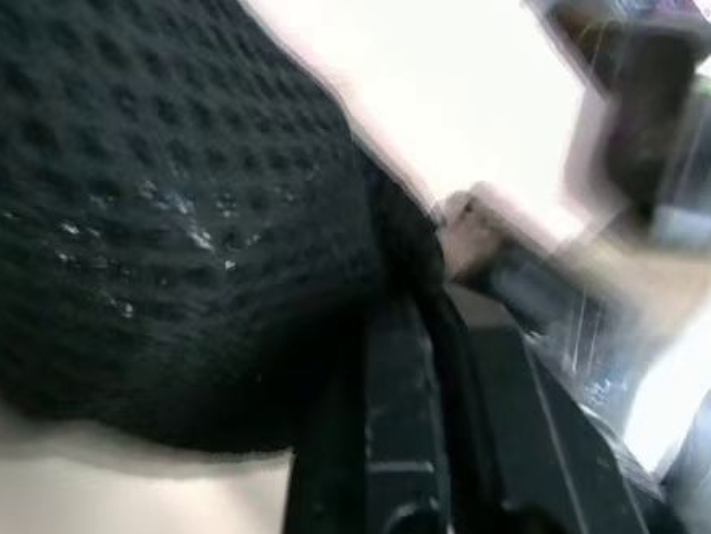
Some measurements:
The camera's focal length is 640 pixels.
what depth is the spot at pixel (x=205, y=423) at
0.075 meters
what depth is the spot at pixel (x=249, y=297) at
0.068 meters
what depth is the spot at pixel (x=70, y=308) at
0.061 meters
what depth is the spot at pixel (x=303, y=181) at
0.072 meters
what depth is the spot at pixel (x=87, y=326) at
0.063 meters
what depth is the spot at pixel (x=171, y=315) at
0.064 meters
